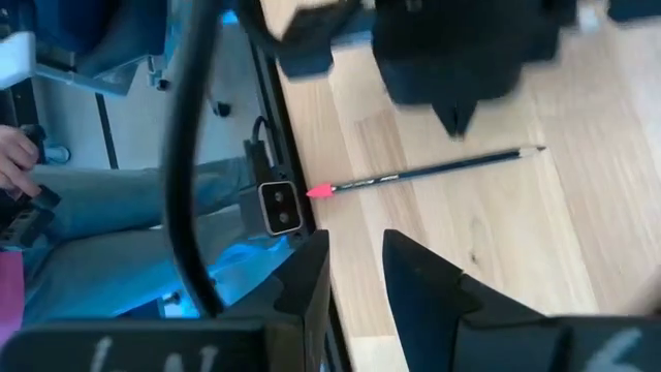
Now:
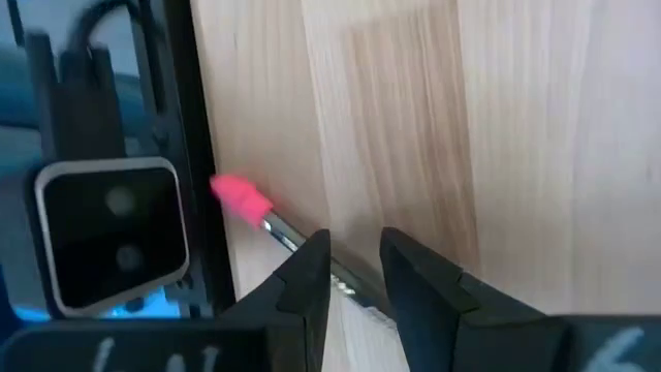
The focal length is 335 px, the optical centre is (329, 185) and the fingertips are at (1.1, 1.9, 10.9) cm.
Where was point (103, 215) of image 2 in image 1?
[275, 201]
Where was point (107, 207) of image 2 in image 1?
[275, 198]
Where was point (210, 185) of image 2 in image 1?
[305, 191]
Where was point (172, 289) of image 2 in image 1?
[292, 238]
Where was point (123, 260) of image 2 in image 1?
[281, 219]
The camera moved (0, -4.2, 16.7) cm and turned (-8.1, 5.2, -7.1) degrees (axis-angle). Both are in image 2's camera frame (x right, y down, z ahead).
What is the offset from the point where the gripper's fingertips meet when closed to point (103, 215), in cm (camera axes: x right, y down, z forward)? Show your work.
In image 1: (275, 201)
Lens distortion: small
Without the rotation = (275, 201) rotated by (8.1, -5.2, 7.1) degrees = (244, 145)
Parallax in x = 244 - 103 = 141 px
Pixels from centre = 244 - 329 = -85 px
Depth = (focal length * move right - pixels from centre * move ahead) / parallax = (335 * 0 - (-85) * 16.7) / 141 = (0 - (-1419.5)) / 141 = 1419.5 / 141 = 10.1 cm
Right of the camera = (x - centre x) * depth / focal length = (103 - 329) * 10.1 / 335 = -6.8 cm
Down from the camera = (y - centre y) * depth / focal length = (215 - 185) * 10.1 / 335 = 0.9 cm
Offset = (right, down, depth) - fingertips = (-6.8, 0.9, 10.1) - (1.1, 1.9, 10.9) = (-7.9, -1.0, -0.8) cm
Between the fingers? no
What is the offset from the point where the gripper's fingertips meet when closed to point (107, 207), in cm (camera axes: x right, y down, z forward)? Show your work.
In image 1: (275, 198)
Lens distortion: small
Without the rotation = (275, 198) rotated by (8.1, -5.2, 7.1) degrees = (245, 142)
Parallax in x = 245 - 107 = 138 px
Pixels from centre = 245 - 329 = -84 px
Depth = (focal length * move right - pixels from centre * move ahead) / parallax = (335 * 0 - (-84) * 16.7) / 138 = (0 - (-1402.8)) / 138 = 1402.8 / 138 = 10.2 cm
Right of the camera = (x - centre x) * depth / focal length = (107 - 329) * 10.2 / 335 = -6.8 cm
Down from the camera = (y - centre y) * depth / focal length = (207 - 185) * 10.2 / 335 = 0.7 cm
Offset = (right, down, depth) - fingertips = (-6.8, 0.7, 10.2) - (1.1, 1.9, 10.9) = (-7.9, -1.2, -0.7) cm
Between the fingers? no
